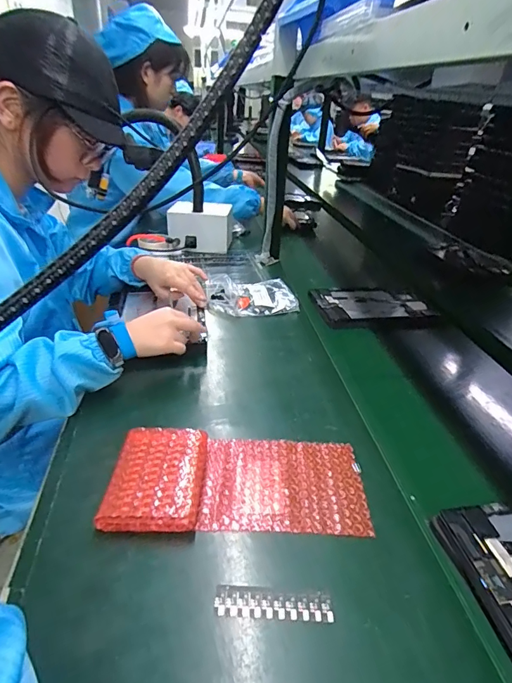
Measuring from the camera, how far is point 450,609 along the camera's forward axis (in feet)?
1.154

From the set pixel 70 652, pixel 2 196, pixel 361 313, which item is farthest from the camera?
pixel 361 313

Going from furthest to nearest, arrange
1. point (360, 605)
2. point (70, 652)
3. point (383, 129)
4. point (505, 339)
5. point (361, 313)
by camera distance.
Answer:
point (383, 129)
point (505, 339)
point (361, 313)
point (360, 605)
point (70, 652)

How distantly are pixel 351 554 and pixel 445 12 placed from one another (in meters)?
0.490

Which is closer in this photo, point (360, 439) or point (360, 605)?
point (360, 605)

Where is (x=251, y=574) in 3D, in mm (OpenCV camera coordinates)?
(-4, 210, 372)

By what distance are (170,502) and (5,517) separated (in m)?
0.474

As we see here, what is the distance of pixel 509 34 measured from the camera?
28.4cm

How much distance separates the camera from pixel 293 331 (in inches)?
29.19

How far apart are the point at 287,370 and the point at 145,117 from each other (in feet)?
2.322

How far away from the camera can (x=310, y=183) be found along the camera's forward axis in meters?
2.576

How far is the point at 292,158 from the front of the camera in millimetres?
2643

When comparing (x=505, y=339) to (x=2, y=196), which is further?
(x=505, y=339)

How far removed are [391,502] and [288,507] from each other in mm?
111

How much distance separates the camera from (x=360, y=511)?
427 millimetres

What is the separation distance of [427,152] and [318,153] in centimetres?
107.3

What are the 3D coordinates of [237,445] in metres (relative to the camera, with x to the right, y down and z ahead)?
(-0.022, 0.126, 0.500)

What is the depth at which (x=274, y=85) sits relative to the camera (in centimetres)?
90.2

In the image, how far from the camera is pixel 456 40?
344mm

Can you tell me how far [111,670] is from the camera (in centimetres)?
30.8

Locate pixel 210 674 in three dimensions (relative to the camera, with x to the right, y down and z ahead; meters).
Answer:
(-0.034, 0.249, 0.309)

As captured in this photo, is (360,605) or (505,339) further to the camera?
(505,339)

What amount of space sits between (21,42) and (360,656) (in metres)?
0.767
